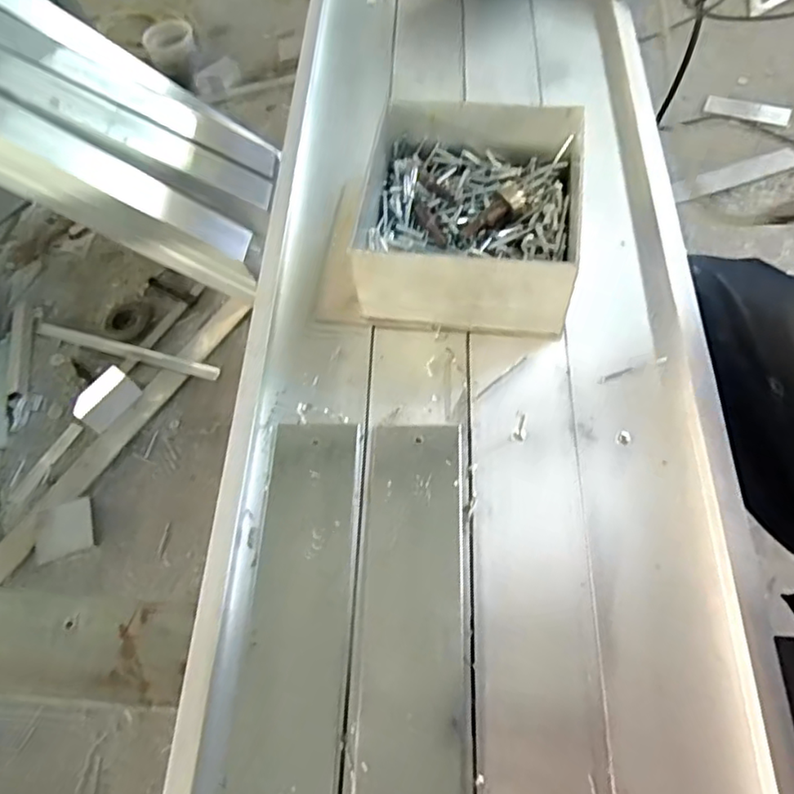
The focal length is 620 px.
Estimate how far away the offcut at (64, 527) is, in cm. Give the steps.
Opposite edges: (88, 496), (38, 565)
Actual size: about 13.3 cm
Size in the image = sqrt((88 - 38)^2 + (565 - 496)^2) = 85 px
Distance = focal length * actual size / size in the image = 620 * 13.3 / 85 = 97.0 cm
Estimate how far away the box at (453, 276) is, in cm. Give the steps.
Opposite edges: (357, 219), (581, 219)
Actual size: about 16.8 cm
Size in the image = 581 - 357 = 224 px
Distance = focal length * actual size / size in the image = 620 * 16.8 / 224 = 46.5 cm
